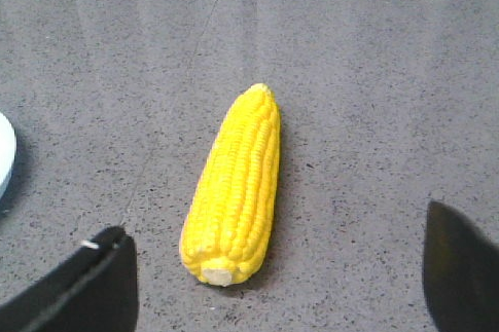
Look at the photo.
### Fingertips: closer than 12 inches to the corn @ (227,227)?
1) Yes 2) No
1

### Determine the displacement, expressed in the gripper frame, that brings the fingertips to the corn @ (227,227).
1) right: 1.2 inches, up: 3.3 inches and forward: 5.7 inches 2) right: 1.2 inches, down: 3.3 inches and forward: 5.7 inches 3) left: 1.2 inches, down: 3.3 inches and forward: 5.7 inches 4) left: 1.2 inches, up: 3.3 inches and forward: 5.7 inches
3

